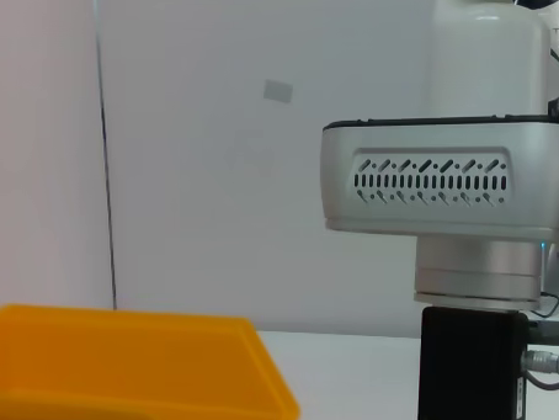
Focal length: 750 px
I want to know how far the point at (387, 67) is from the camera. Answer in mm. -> 765
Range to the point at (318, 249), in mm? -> 815
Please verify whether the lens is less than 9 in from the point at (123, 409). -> no
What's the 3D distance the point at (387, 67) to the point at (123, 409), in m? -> 0.498
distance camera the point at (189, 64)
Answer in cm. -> 80.4
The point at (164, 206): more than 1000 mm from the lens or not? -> no
